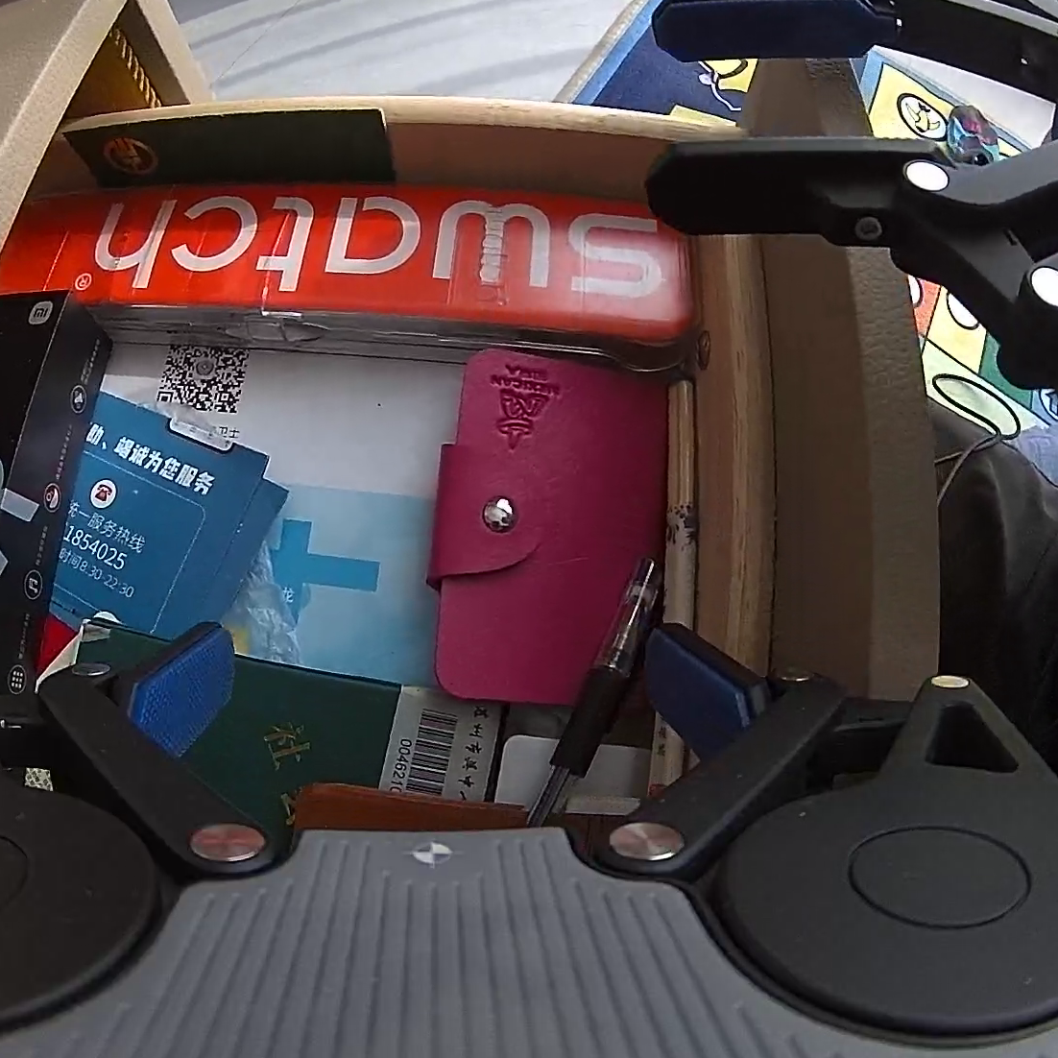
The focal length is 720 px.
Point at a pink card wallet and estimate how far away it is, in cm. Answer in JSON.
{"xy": [552, 471], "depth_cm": 20.4}
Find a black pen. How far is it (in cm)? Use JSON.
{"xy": [605, 685], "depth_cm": 17.9}
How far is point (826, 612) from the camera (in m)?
0.13
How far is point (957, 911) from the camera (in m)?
0.04
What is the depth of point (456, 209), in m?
0.22
